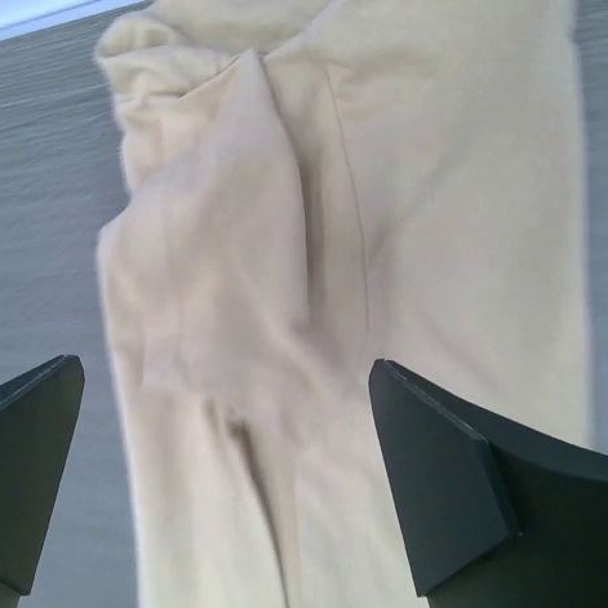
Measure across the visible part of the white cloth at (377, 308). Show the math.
Physical size ≈ 24.2 cm
Edge pixels: (105, 310), (584, 307)
Apparent size = √((584 - 105)² + (310 - 307)²) = 479 px
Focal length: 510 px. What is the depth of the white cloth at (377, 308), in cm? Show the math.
Depth = focal length · physical size / apparent size = 510 · 24.2 / 479 = 25.8 cm
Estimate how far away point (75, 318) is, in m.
0.31
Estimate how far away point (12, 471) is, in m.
0.10
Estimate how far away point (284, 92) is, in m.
0.26
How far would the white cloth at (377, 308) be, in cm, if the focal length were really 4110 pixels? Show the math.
Depth = focal length · physical size / apparent size = 4110 · 24.2 / 479 = 207.6 cm
